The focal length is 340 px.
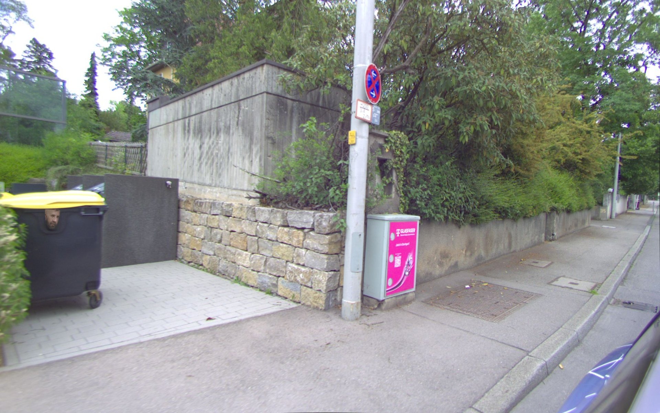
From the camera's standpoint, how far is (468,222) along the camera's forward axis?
20.7ft

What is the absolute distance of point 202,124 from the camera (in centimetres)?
722

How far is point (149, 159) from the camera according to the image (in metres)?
9.52

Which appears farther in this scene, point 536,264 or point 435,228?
point 536,264

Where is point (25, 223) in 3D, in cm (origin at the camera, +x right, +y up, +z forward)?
(-308, -20, 350)

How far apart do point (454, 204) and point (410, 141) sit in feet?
4.33

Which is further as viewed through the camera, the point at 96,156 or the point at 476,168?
the point at 96,156

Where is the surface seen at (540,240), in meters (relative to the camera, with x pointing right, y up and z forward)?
(6.03, -1.02, 9.58)

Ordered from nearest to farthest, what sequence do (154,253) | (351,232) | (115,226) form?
(351,232)
(115,226)
(154,253)

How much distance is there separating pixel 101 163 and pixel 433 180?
508 inches

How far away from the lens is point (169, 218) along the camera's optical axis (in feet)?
22.7

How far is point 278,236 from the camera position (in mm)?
4780

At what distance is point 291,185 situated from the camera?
463 centimetres

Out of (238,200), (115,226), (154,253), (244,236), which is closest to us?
(244,236)

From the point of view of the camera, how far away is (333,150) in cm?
463

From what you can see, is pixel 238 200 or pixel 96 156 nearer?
pixel 238 200

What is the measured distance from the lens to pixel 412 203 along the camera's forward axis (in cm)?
514

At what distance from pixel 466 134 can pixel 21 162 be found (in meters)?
18.8

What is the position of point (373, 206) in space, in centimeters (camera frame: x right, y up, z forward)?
(60, -4, 435)

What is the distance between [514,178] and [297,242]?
18.7ft

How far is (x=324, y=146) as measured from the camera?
4.29 metres

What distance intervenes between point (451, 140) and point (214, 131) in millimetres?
4511

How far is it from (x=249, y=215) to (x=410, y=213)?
2.46 m
